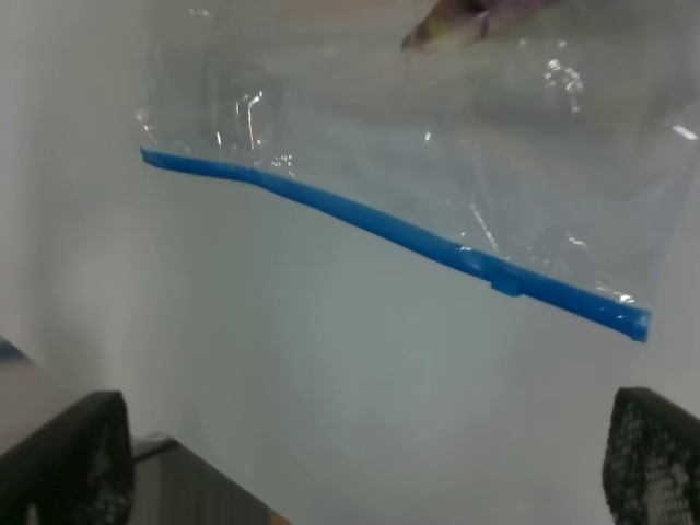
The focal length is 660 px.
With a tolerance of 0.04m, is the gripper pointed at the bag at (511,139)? nope
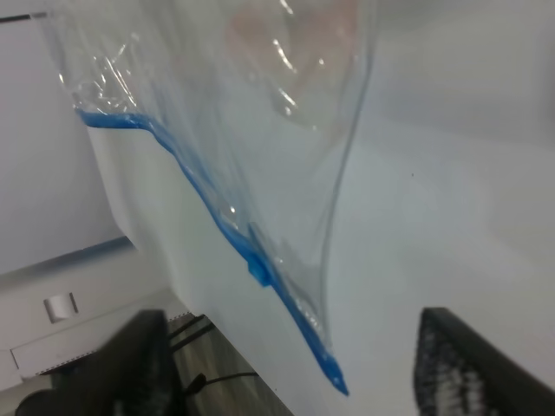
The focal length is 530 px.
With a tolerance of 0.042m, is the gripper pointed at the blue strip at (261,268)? nope
